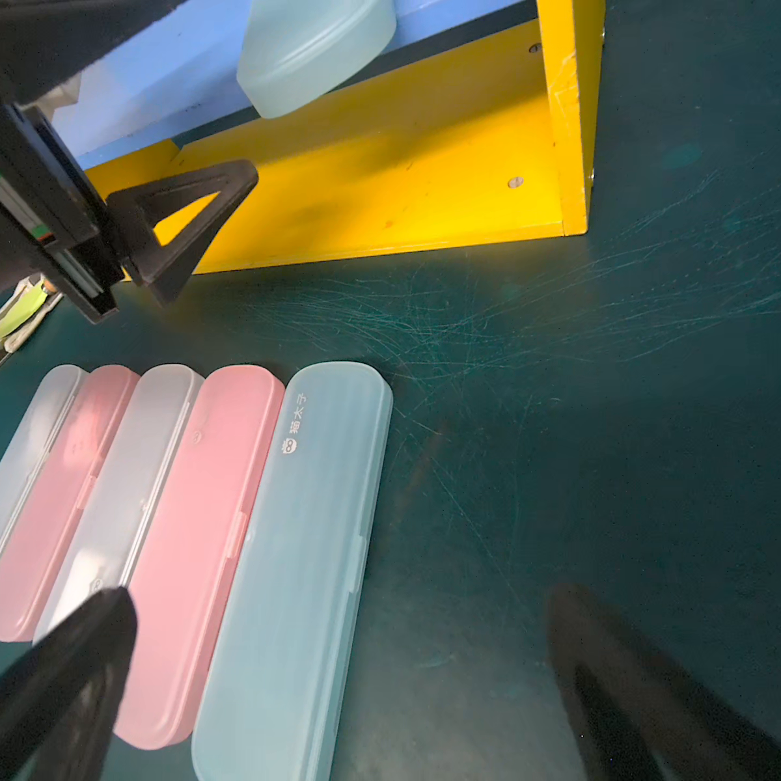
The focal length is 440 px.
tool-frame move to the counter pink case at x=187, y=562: left: 0.098 m / down: 0.144 m / forward: 0.137 m
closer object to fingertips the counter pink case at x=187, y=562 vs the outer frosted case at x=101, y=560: the counter pink case
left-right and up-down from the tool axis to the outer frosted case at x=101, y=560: left: 0.174 m / down: 0.174 m
